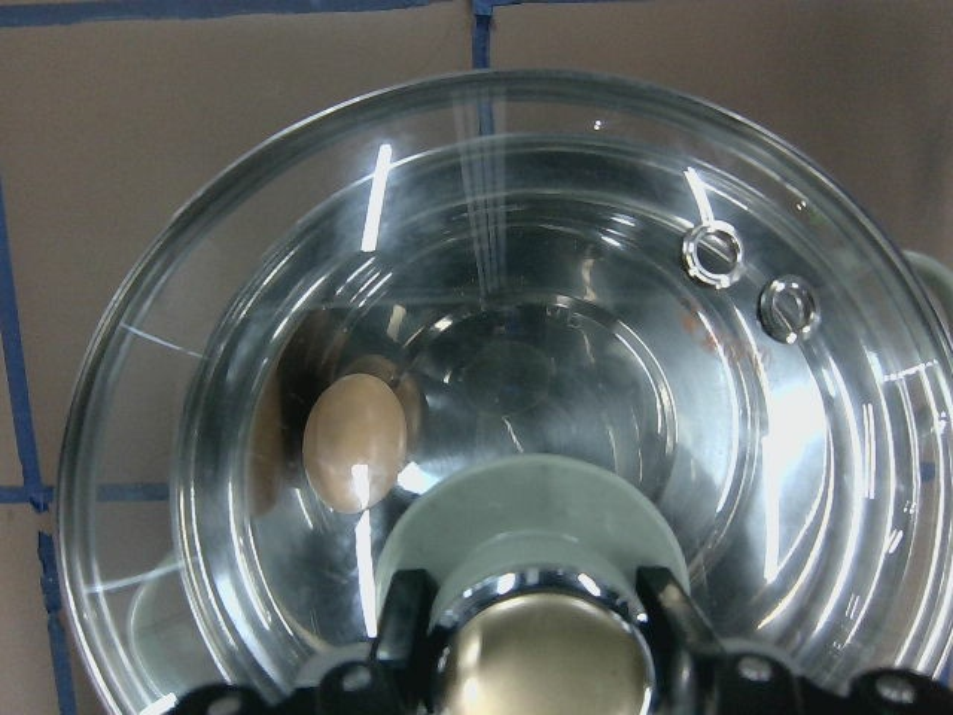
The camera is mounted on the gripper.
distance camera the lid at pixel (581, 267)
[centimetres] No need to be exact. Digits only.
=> 25
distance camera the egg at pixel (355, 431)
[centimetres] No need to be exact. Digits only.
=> 26
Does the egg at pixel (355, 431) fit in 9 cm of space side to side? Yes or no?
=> yes
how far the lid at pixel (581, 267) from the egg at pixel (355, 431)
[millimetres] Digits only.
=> 103
